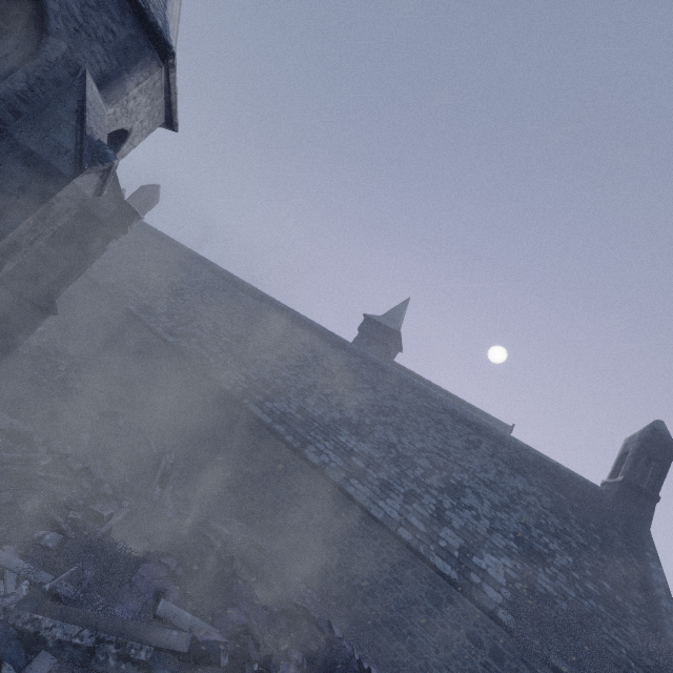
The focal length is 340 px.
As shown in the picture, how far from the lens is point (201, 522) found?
7676 millimetres

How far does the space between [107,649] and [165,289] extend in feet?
63.3

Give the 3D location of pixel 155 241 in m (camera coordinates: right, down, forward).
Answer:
(-14.97, -7.85, 27.77)

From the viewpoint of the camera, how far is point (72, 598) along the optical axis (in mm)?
4340

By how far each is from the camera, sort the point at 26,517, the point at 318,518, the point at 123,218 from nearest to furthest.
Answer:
1. the point at 26,517
2. the point at 123,218
3. the point at 318,518

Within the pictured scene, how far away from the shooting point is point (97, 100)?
18.8ft

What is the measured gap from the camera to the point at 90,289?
18797 millimetres

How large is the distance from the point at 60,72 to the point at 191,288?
17.1m

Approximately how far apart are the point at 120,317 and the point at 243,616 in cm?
1586

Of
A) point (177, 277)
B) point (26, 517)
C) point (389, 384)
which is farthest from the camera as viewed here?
point (177, 277)

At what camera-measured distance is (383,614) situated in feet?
30.9

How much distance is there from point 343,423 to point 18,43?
1285cm

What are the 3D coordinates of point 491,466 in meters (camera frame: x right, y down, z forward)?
(6.42, 5.38, 13.94)

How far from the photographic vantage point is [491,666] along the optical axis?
845cm

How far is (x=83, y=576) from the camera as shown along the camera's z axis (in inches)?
191

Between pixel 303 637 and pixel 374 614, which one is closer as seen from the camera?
pixel 303 637

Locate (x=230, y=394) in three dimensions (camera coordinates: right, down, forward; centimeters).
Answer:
(-423, 234, 1348)

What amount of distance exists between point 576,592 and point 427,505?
4664 millimetres

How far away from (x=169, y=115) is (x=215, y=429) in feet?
33.9

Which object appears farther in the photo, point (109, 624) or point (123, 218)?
point (123, 218)

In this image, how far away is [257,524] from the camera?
11.2 meters

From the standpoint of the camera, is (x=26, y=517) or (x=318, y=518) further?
(x=318, y=518)

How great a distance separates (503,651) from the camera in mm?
8523
